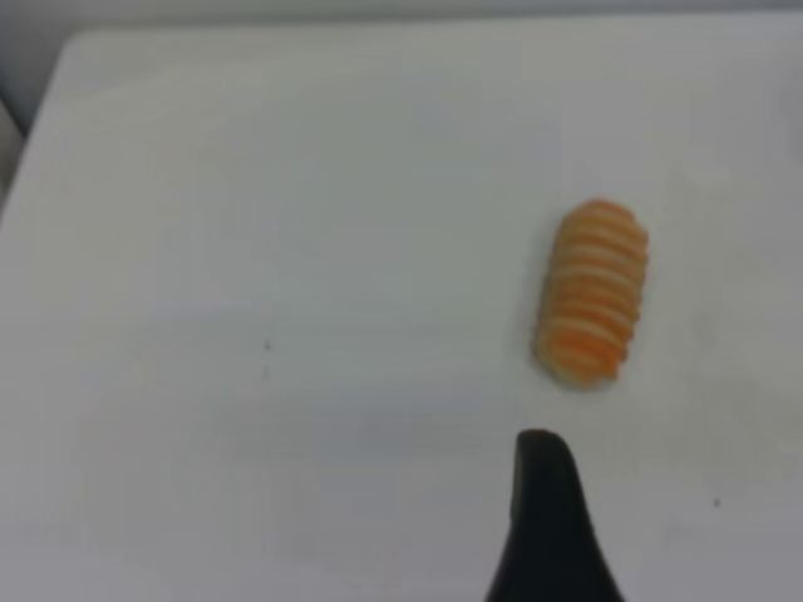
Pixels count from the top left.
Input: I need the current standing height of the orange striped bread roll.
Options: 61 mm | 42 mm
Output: 42 mm
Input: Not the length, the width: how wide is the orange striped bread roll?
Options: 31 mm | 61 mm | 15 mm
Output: 61 mm
